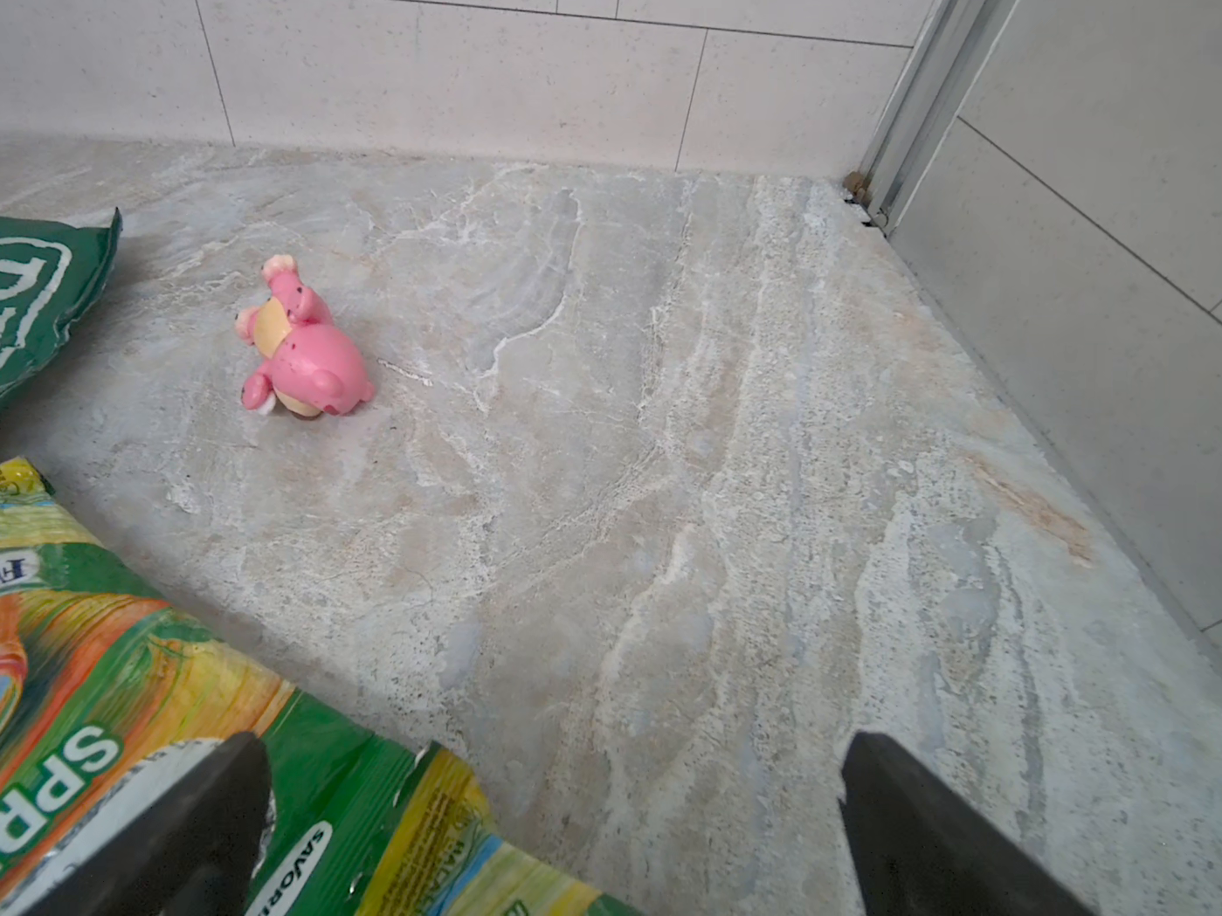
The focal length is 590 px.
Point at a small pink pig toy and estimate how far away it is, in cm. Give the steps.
Pixel: (311, 372)
Endpoints: (246, 381), (332, 320)
Apparent size = sqrt((332 - 246)**2 + (381 - 320)**2) = 105 px
Actual size ~ 3.9 cm
Distance from the camera = focal length * actual size / apparent size = 590 * 3.9 / 105 = 21.9 cm
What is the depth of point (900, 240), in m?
0.400
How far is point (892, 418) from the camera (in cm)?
27.1
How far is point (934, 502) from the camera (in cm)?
24.0
